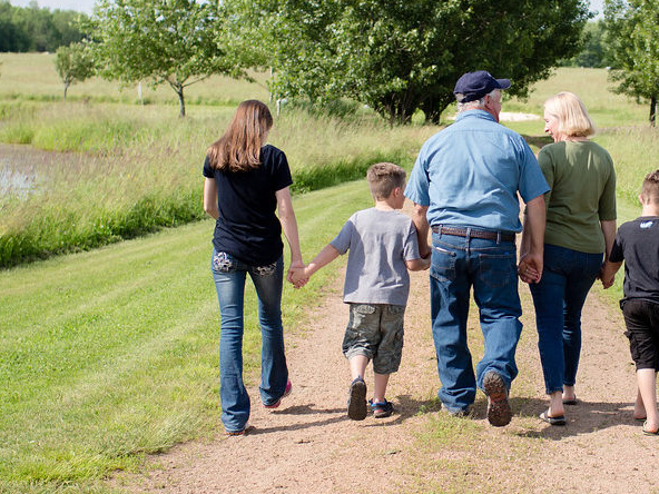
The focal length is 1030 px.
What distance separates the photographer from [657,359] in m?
5.25

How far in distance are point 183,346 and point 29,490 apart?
9.02 feet

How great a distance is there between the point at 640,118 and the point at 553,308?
43.6m

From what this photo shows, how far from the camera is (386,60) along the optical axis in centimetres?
2712

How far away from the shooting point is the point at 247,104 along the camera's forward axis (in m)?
5.12

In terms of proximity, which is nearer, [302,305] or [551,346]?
[551,346]

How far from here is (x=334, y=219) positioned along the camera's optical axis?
14029 millimetres

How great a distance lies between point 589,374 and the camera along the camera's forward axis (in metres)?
6.65

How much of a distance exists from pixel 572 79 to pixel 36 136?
5426cm

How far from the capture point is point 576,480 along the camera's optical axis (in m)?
4.84

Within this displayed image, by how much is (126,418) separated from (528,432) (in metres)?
2.18

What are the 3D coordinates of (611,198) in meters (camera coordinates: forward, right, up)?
(5.21, 1.40, 0.24)

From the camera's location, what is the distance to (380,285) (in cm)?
520

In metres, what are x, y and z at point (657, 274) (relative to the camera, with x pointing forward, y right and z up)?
(5.10, 1.59, -0.13)

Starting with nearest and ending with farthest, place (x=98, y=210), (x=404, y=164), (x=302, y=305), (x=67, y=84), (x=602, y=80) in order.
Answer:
(x=302, y=305) → (x=98, y=210) → (x=404, y=164) → (x=67, y=84) → (x=602, y=80)

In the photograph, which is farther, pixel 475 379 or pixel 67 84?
pixel 67 84

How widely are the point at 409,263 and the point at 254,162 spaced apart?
3.13ft

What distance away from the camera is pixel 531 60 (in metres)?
32.7

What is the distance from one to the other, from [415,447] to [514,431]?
1.98 ft

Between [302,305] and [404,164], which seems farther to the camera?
[404,164]

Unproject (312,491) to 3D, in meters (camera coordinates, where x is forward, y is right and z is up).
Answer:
(4.72, -0.08, -1.11)

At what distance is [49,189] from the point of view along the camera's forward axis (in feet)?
48.6

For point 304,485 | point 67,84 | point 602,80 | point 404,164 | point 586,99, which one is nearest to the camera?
point 304,485
